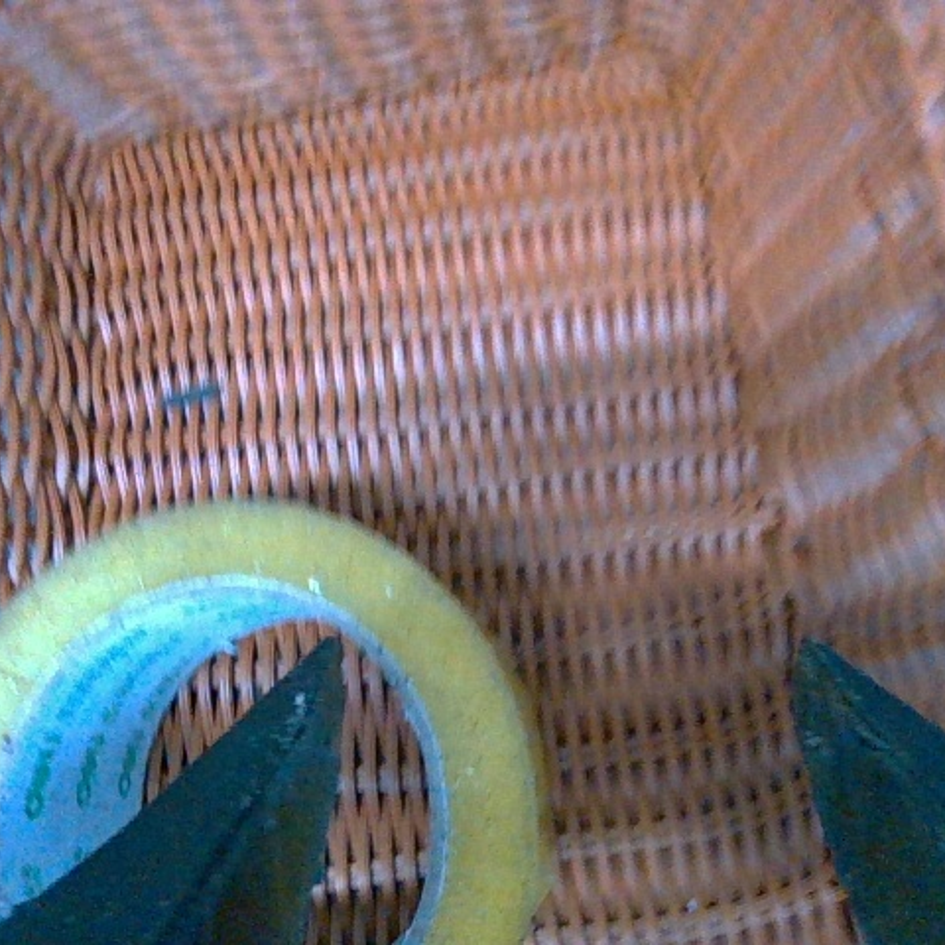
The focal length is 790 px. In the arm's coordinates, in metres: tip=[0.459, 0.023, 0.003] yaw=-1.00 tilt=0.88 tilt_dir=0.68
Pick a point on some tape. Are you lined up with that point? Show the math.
Tape: pixel (449, 709)
Where the gripper would land if lowered straight down: (568, 704)
Offset right in the picture ≈ -0.018 m
Offset up in the picture ≈ -0.005 m
Picture right, in the arm's axes = (cos(yaw), sin(yaw)) = (cos(-1.00), sin(-1.00)) = (0.540, -0.841)
Picture up, in the arm's axes = (-sin(yaw), cos(yaw)) = (0.841, 0.540)
Move = offset right × picture right + offset up × picture up = -0.018 × (0.540, -0.841) + (-0.005) × (0.841, 0.540) = (-0.014, 0.012) m
New position = tip + move = (0.459, 0.023) + (-0.014, 0.012) = (0.445, 0.035) m
Length of the move = √((-0.014)² + 0.012²) = 0.018 m
Lined up (within 0.02 m)? 0.018 < 0.02, so yes
